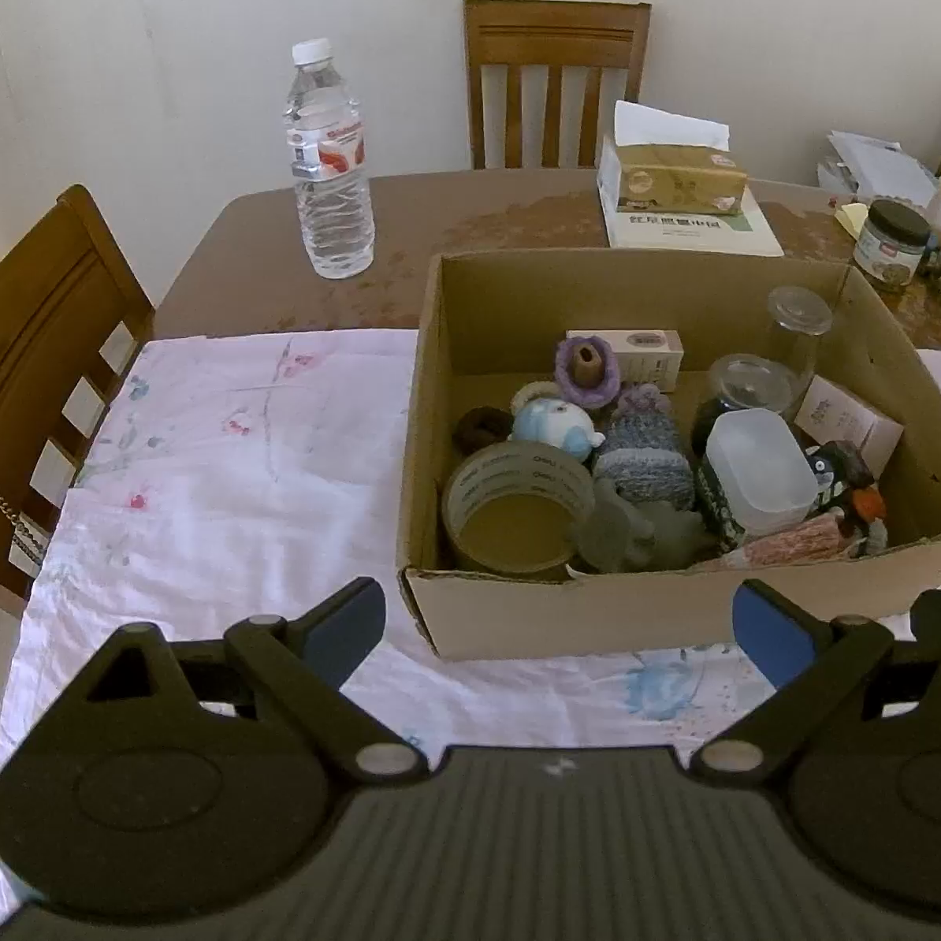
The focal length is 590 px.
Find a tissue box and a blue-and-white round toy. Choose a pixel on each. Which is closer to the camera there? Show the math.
Tissue box: pixel (660, 177), depth ≈ 51.8 cm
Blue-and-white round toy: pixel (546, 419), depth ≈ 33.5 cm
Compare the depths: 33.5 < 51.8
Answer: blue-and-white round toy
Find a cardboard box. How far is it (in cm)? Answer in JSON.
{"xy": [497, 313], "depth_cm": 37.9}
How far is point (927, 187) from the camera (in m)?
1.00
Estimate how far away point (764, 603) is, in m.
0.12
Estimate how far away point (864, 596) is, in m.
0.26
